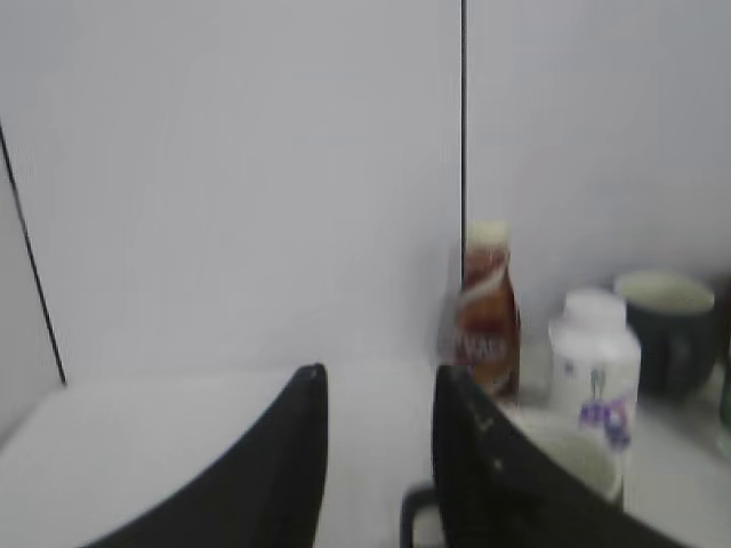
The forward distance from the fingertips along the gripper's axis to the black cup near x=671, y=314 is 30.5 cm.
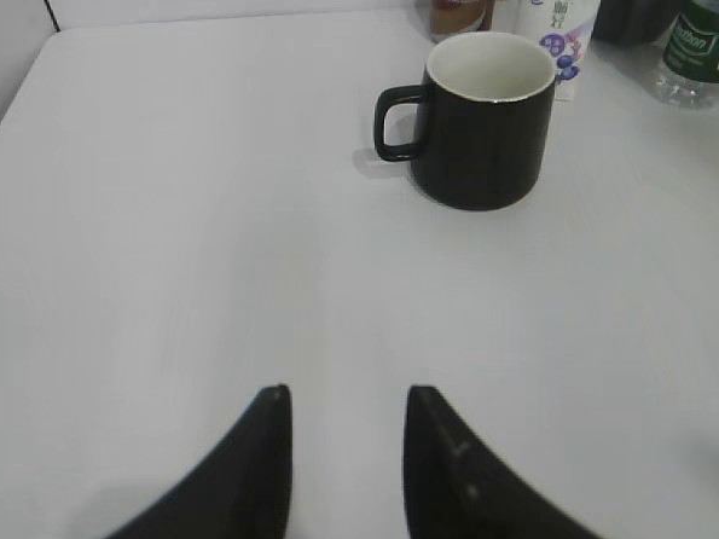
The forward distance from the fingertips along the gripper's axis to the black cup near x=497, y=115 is 26.3 cm.
